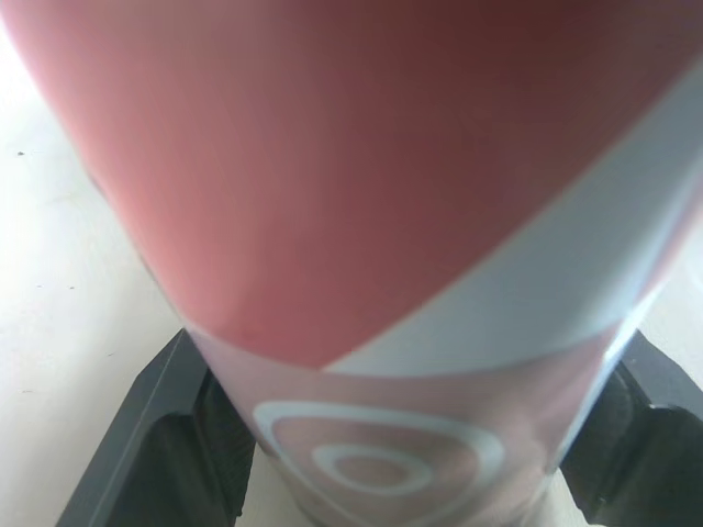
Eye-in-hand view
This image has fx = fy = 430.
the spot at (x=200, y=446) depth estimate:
6.3 centimetres
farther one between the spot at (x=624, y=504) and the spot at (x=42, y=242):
the spot at (x=42, y=242)
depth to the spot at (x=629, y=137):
4.3 centimetres
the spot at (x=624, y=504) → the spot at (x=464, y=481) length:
2.6 centimetres
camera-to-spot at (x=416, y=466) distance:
5.7 centimetres
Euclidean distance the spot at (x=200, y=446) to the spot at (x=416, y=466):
3.1 centimetres
